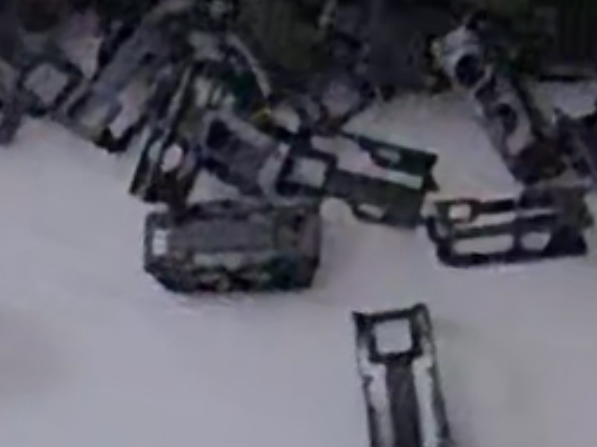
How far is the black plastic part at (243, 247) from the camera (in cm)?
38.7
